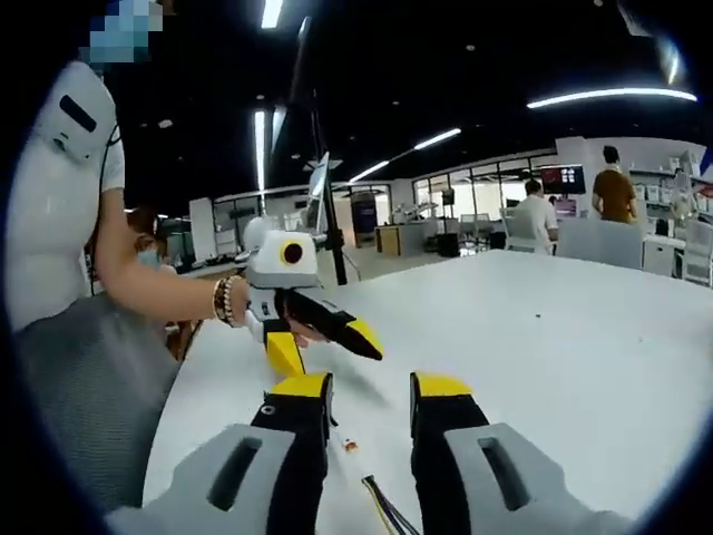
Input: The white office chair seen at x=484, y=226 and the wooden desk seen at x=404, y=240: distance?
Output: 182.4 cm.
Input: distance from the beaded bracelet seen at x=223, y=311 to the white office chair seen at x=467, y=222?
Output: 554.6 cm.
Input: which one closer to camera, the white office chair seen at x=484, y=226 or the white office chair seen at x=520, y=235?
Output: The white office chair seen at x=520, y=235.
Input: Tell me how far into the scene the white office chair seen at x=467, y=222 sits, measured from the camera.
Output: 504.2 cm.
